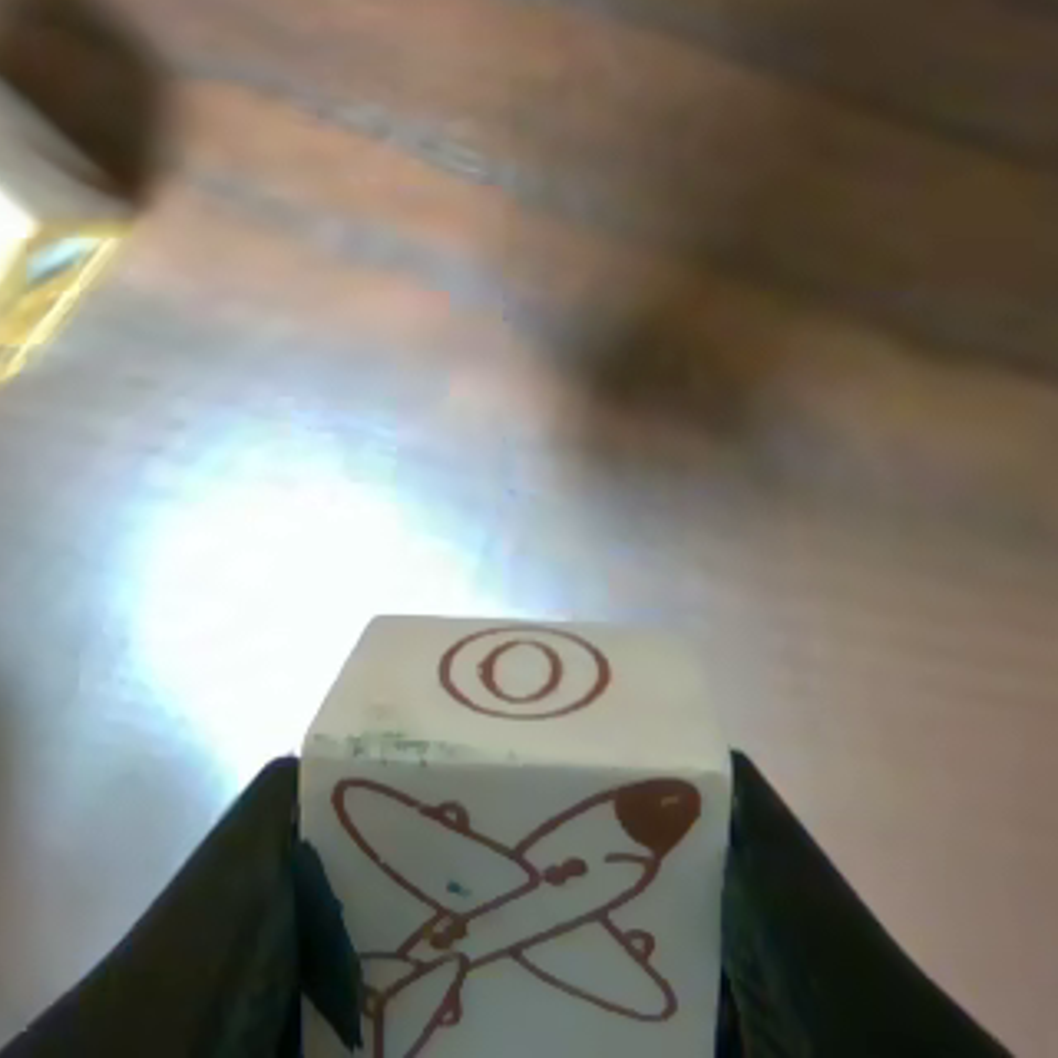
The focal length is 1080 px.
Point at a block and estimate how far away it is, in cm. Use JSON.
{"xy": [514, 788], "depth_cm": 7.9}
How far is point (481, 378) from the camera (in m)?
0.147
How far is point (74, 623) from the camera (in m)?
0.163
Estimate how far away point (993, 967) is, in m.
0.156
